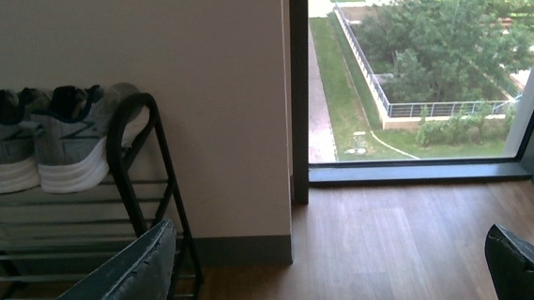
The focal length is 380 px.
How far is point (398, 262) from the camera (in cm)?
100.9
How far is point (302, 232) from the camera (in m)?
1.099
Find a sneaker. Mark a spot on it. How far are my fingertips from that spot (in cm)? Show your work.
Where the fingertips would meet: pixel (329, 233), depth: about 10.0 cm
Sneaker: pixel (69, 140), depth: about 49.3 cm
Ahead = object depth - fingertip depth = 49.3 - 10.0 = 39.3 cm
Right of the fingertips: about -31.5 cm
Down from the fingertips: about -3.5 cm
Distance = sqrt(ahead^2 + right^2 + down^2) = sqrt(39.3^2 + (-31.5)^2 + (-3.5)^2) = 50.5 cm
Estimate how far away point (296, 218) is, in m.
1.141
